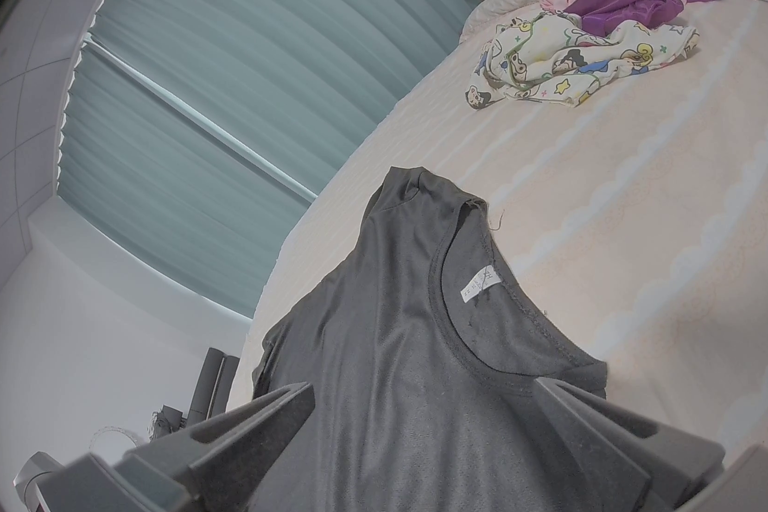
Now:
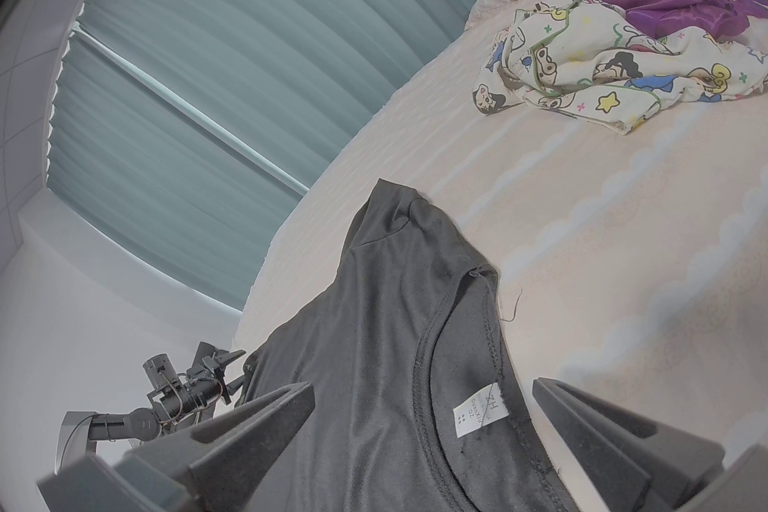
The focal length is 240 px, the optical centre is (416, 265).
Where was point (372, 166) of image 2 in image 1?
[383, 161]
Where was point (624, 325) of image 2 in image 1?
[573, 212]
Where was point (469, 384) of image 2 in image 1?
[471, 275]
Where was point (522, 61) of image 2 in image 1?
[500, 65]
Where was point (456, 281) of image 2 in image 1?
[457, 210]
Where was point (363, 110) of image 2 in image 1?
[366, 120]
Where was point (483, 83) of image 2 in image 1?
[472, 85]
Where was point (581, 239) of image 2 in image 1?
[542, 172]
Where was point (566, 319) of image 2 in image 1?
[534, 218]
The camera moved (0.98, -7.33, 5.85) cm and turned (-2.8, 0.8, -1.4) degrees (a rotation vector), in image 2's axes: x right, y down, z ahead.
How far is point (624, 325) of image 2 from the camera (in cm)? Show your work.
In image 1: (573, 212)
Lens distortion: too large to triangulate
Estimated depth ≈ 9.5 cm
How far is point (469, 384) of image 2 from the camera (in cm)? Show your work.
In image 1: (471, 275)
Lens distortion: too large to triangulate
Estimated depth ≈ 13.5 cm
